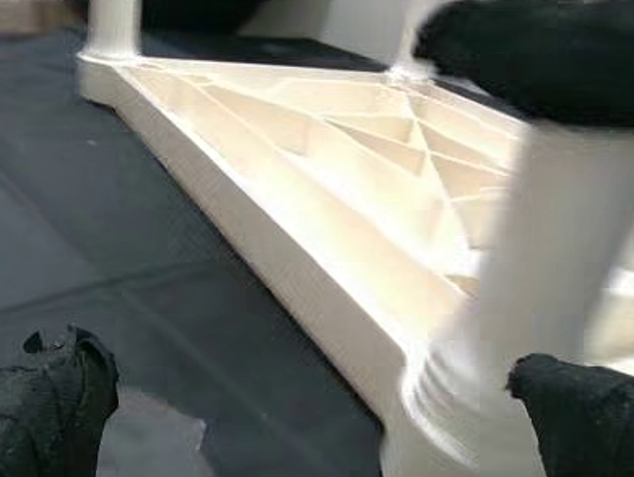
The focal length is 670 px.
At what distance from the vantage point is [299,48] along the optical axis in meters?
0.803

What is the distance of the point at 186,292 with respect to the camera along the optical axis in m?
0.266

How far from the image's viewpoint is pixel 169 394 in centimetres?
20.7

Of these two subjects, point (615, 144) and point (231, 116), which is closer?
point (615, 144)

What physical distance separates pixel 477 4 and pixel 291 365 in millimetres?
142

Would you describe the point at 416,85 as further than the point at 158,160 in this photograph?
Yes

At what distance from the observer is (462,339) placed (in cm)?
16.0

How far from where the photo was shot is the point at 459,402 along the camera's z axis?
0.156 meters

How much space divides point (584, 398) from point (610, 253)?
0.061 meters

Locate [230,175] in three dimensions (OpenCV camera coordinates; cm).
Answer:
(-3.9, -2.8, 29.5)

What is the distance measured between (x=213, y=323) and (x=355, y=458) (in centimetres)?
8.0

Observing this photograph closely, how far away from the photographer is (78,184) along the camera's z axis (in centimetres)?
33.8

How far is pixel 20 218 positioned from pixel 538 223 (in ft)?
0.775

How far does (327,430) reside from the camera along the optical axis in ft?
0.681

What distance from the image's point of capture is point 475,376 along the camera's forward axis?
0.508 ft

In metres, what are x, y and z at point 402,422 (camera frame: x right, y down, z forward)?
(0.022, 0.047, 0.169)

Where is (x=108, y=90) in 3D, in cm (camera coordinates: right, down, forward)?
(-14.2, -10.0, 45.0)

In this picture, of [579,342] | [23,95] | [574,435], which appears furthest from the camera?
[23,95]

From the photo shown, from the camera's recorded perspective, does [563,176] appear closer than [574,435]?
No

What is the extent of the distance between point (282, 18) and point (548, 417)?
31.39 inches

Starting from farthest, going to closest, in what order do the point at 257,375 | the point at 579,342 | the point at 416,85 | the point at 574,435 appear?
the point at 416,85
the point at 257,375
the point at 579,342
the point at 574,435

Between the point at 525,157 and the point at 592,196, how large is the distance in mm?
16

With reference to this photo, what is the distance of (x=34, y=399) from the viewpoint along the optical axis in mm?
74
